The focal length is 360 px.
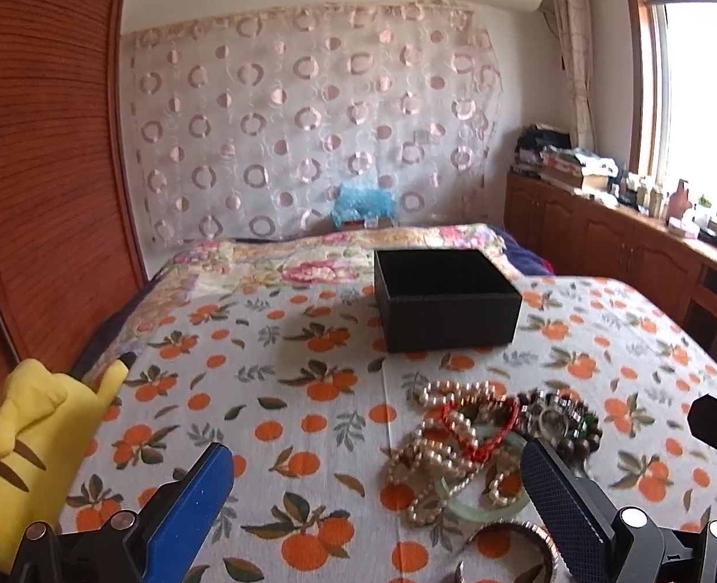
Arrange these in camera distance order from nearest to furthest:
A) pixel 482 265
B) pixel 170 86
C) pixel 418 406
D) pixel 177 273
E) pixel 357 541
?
pixel 357 541 < pixel 418 406 < pixel 482 265 < pixel 177 273 < pixel 170 86

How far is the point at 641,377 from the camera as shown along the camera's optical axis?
27.4 centimetres

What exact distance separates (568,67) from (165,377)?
2517mm

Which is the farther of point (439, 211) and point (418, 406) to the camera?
point (439, 211)

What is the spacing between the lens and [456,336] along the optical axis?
0.322 m

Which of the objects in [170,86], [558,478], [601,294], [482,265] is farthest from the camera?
[170,86]

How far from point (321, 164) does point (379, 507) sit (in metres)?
2.110

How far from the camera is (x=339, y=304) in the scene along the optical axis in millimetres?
416

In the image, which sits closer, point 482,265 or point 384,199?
point 482,265

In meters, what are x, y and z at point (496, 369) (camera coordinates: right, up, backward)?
(0.125, -0.068, -0.302)

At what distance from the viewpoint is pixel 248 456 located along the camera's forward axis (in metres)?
0.225

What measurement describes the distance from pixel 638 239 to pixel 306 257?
1415mm

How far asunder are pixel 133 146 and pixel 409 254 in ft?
7.209

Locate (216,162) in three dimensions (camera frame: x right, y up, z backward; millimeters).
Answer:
(-851, 800, -1947)

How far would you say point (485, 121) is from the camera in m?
2.027

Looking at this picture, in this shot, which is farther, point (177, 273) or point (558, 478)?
point (177, 273)

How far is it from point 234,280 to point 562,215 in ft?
5.496

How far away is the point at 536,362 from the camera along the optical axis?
30.7cm

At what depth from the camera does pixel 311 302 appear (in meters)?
0.425

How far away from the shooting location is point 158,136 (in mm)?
1797

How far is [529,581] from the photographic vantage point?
130 millimetres

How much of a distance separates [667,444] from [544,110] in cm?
252.5

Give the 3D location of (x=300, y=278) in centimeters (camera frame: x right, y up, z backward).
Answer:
(-19.6, 4.6, -120.4)
